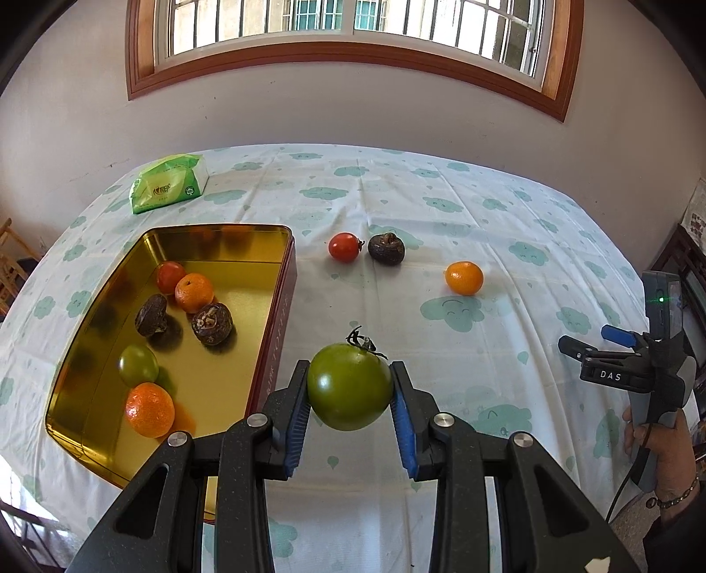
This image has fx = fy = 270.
Q1. Which side of the green tissue pack is the red tomato @ 344,247 on, right or left?
[A] right [B] left
A1. A

Q2. Reading the photo as a north-up map, which of the orange @ 463,278 or the green tomato @ 348,388 would you reach first when walking in from its northern edge?
[A] the orange [B] the green tomato
A2. A

Q3. Suppose the planner flips the frame vertically. Which side, right or left, holds the green tissue pack?
[A] right [B] left
A3. B

Q4. Which way should the orange @ 463,278 be pushed to move it toward the nearest side edge of the photo, left or right?
[A] right [B] left
A4. A

Q5. If the image were rotated 180 degrees in its own plane, which side of the red tomato @ 344,247 would the orange @ 463,278 be on, right or left?
[A] left [B] right
A5. A

Q6. Would the orange @ 463,278 need a longer hook than the green tomato @ 348,388 to pull it in to the camera?
[A] no [B] yes
A6. B

